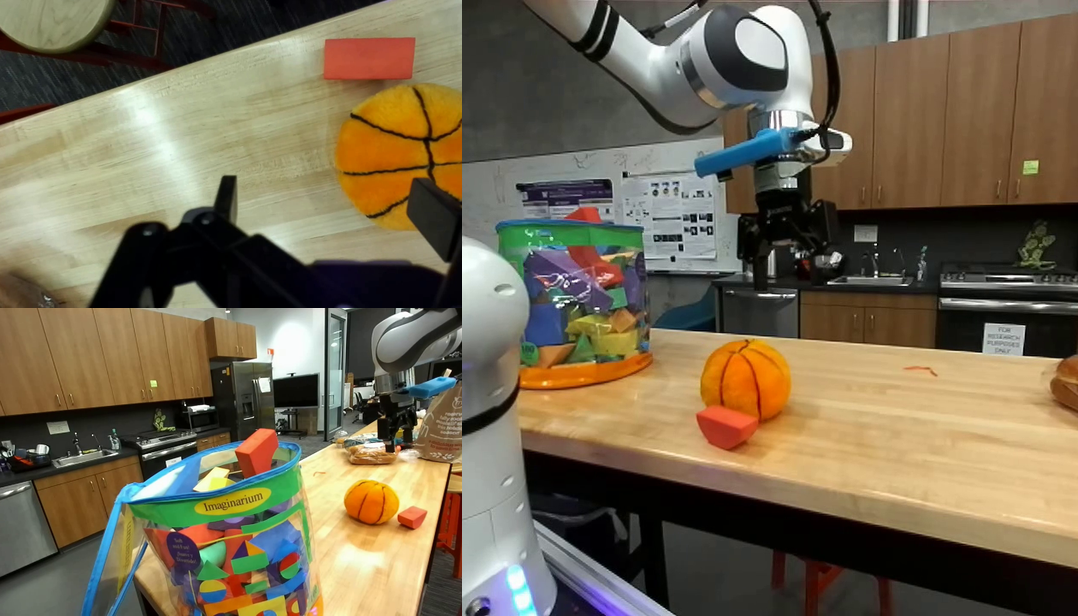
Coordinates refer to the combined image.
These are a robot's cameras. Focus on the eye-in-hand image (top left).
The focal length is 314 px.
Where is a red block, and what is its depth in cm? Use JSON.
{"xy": [370, 58], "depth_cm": 29.1}
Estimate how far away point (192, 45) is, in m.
1.237
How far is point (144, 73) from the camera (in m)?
1.326
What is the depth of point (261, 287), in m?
0.082
